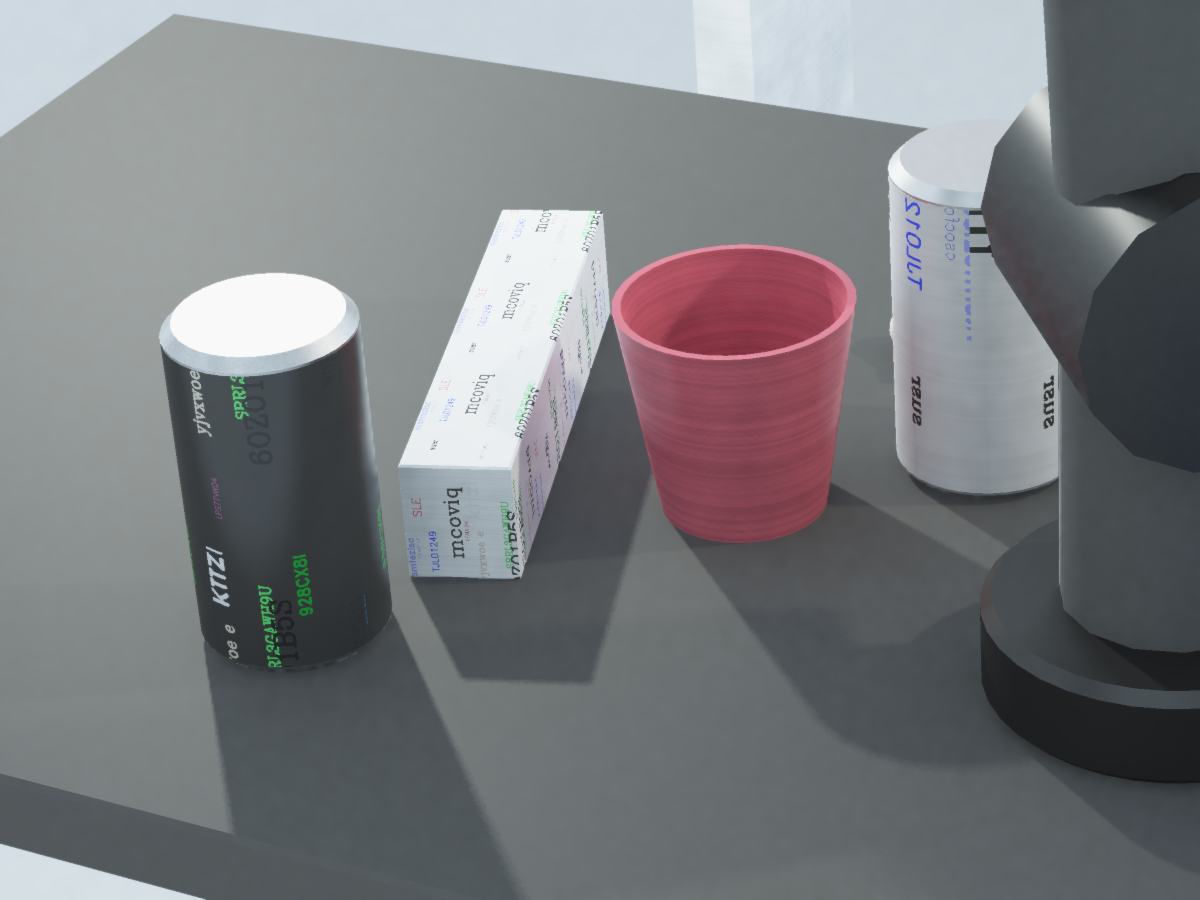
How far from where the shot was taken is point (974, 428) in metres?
1.304

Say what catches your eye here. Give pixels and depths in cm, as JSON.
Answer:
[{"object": "box", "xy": [505, 397], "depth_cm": 131.6}]

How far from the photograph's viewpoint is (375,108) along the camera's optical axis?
1.645 meters

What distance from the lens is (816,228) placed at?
151.5 centimetres

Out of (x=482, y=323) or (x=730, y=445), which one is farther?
(x=482, y=323)

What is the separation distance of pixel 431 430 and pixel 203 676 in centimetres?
12.0

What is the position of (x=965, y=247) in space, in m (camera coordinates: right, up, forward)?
(0.125, 0.069, 1.268)

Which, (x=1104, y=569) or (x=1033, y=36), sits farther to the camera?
(x=1033, y=36)

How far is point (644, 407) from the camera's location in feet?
4.245

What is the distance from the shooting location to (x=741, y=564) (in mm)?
1295

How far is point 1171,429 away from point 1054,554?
0.124 metres

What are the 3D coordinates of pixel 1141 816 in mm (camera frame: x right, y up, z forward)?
(168, -114, 1152)

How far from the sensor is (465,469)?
1276 mm

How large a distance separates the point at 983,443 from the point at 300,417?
25.4 centimetres

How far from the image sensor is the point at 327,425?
47.68 inches

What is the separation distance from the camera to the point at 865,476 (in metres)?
1.342

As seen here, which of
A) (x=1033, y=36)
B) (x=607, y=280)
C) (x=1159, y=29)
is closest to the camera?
(x=1159, y=29)

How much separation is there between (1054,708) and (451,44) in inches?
107.24
